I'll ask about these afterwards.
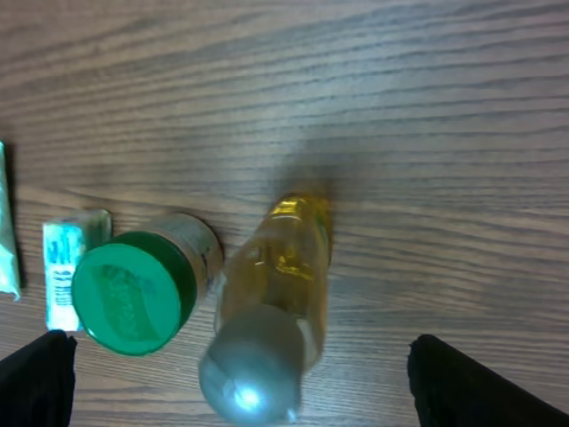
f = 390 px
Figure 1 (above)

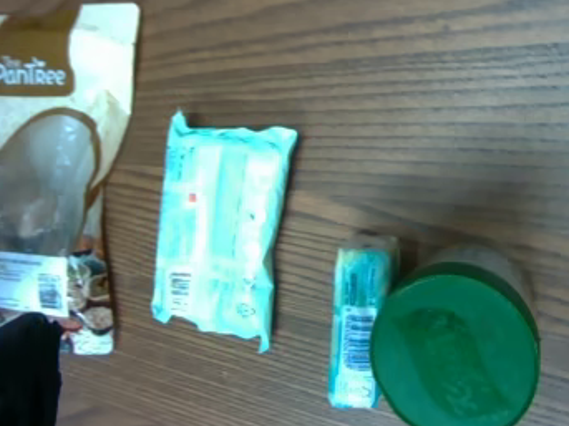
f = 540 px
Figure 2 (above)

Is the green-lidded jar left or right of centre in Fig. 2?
right
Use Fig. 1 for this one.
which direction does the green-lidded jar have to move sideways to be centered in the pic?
right
